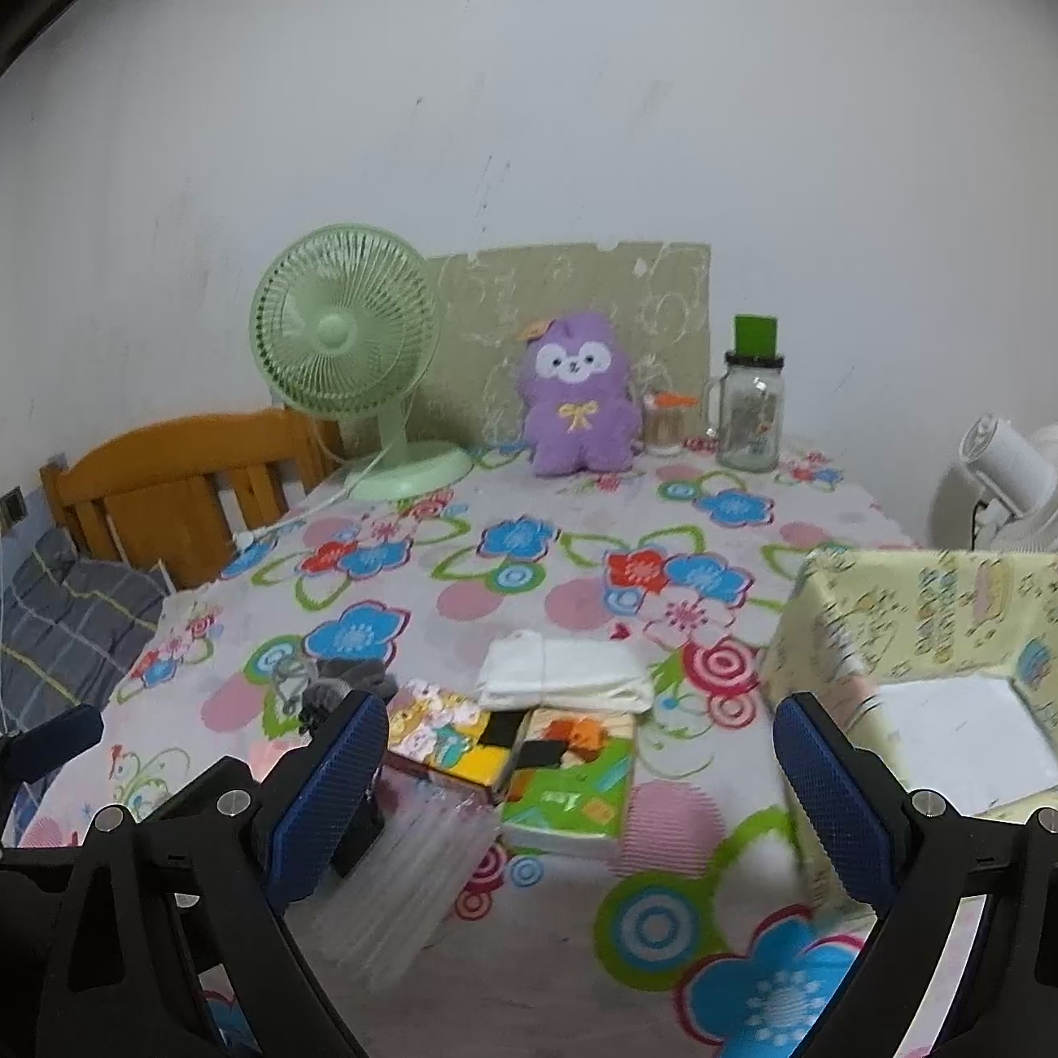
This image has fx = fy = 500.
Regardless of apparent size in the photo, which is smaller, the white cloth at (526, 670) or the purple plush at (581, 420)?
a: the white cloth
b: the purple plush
a
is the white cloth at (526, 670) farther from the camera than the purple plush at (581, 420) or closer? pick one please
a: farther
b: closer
b
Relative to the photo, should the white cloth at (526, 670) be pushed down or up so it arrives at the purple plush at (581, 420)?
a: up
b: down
a
